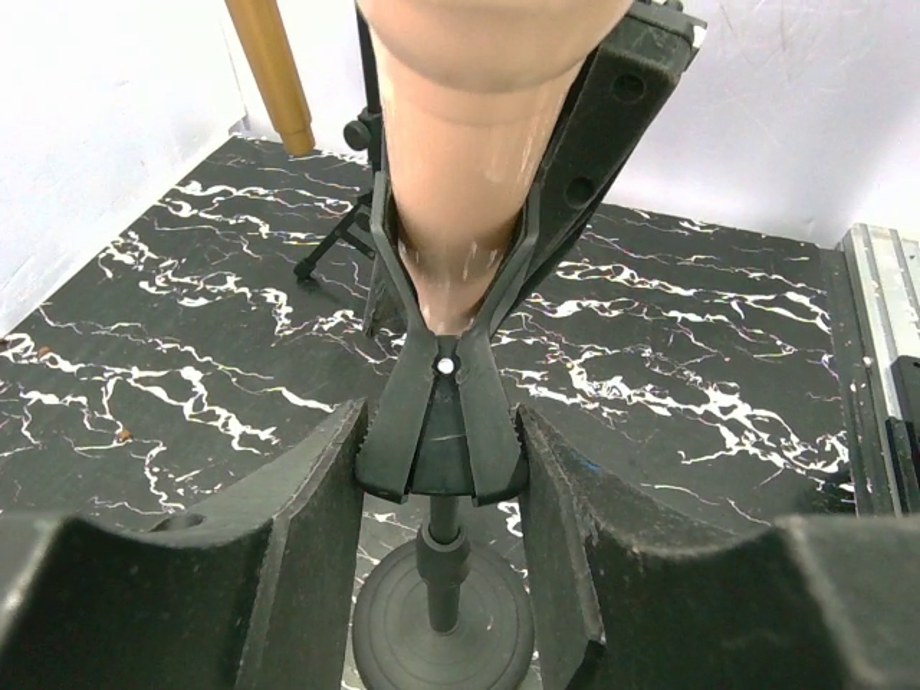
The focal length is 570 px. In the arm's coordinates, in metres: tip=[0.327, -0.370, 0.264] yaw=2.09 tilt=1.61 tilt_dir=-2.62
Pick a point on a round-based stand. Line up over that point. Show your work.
Round-based stand: pixel (400, 654)
Spot straight below the gripper: (442, 418)
Error right in the picture: about -0.026 m
Error up in the picture: about 0.002 m
Picture right, in the arm's axes = (cos(yaw), sin(yaw)) = (cos(2.09), sin(2.09)) = (-0.496, 0.868)
Picture up, in the arm's axes = (-sin(yaw), cos(yaw)) = (-0.868, -0.496)
Move = error right * picture right + error up * picture up = -0.026 * (-0.496, 0.868) + 0.002 * (-0.868, -0.496) = (0.011, -0.024) m
New position = tip + move = (0.327, -0.370) + (0.011, -0.024) = (0.338, -0.394) m
Length of the move = sqrt(0.011^2 + (-0.024)^2) = 0.026 m
Already lined up (within 0.02 m)? 0.026 >= 0.02, so no
